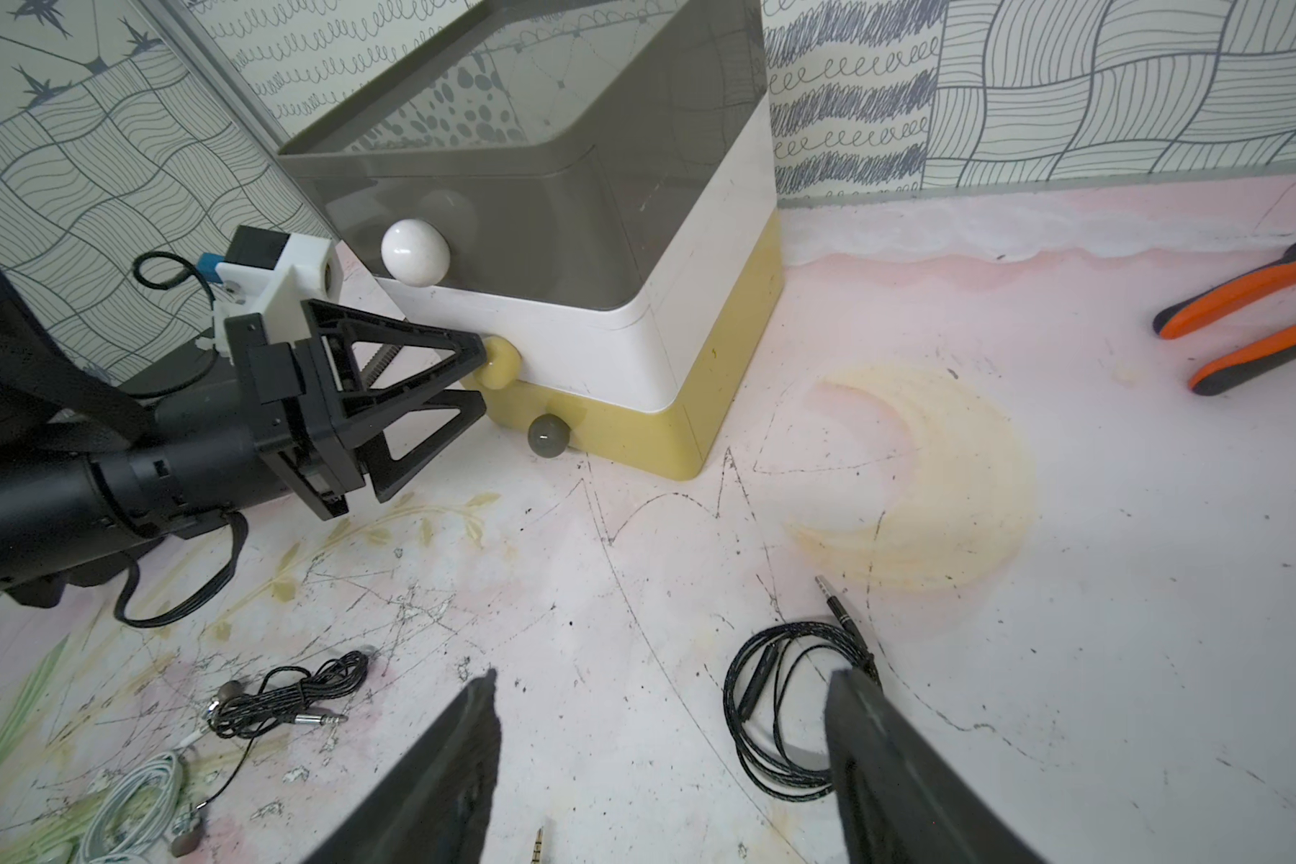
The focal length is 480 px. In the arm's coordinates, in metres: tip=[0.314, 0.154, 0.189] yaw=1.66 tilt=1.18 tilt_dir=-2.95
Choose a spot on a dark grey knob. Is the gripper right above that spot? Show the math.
Dark grey knob: at (549, 433)
Going straight down, the gripper lands at: (755, 796)
Offset right in the image ≈ -0.112 m
Offset up in the image ≈ 0.185 m
Image right, in the arm's axes = (cos(yaw), sin(yaw)) = (cos(1.66), sin(1.66)) = (-0.089, 0.996)
Image up, in the arm's axes = (-sin(yaw), cos(yaw)) = (-0.996, -0.089)
Move = offset right × image right + offset up × image up = -0.112 × (-0.089, 0.996) + 0.185 × (-0.996, -0.089) = (-0.174, -0.128) m
Goal = tip + move = (0.314, 0.154) + (-0.174, -0.128) = (0.140, 0.026) m
Distance to move = √((-0.174)² + (-0.128)²) = 0.216 m
Lined up (within 0.02 m)? 0.216 ≥ 0.02, so no
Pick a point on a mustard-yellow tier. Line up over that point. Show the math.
Mustard-yellow tier: at (659, 442)
Going straight down, the gripper lands at: (755, 796)
Offset right in the image ≈ -0.034 m
Offset up in the image ≈ 0.161 m
Image right, in the arm's axes = (cos(yaw), sin(yaw)) = (cos(1.66), sin(1.66)) = (-0.089, 0.996)
Image up, in the arm's axes = (-sin(yaw), cos(yaw)) = (-0.996, -0.089)
Move = offset right × image right + offset up × image up = -0.034 × (-0.089, 0.996) + 0.161 × (-0.996, -0.089) = (-0.157, -0.048) m
Goal = tip + move = (0.314, 0.154) + (-0.157, -0.048) = (0.157, 0.106) m
Distance to move = √((-0.157)² + (-0.048)²) = 0.164 m
Lined up before the move (within 0.02 m)? 0.164 ≥ 0.02, so no
